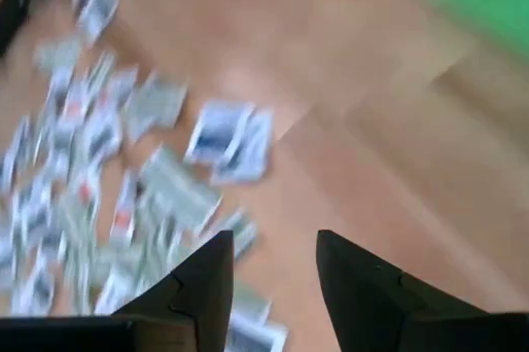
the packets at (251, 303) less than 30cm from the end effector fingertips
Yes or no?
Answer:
yes
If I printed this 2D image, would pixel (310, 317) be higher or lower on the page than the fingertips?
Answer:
lower
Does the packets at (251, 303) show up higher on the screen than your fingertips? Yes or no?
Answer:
no
